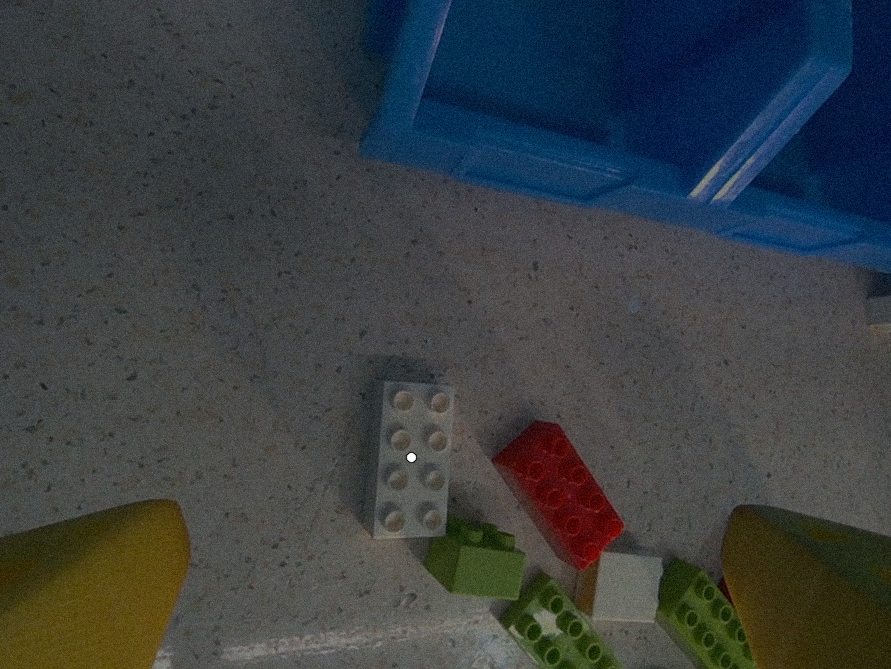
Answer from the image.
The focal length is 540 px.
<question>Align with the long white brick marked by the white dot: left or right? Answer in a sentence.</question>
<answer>For the long white brick marked by the white dot, it's left.</answer>
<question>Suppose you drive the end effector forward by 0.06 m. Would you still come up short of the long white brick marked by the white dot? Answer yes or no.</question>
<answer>yes</answer>
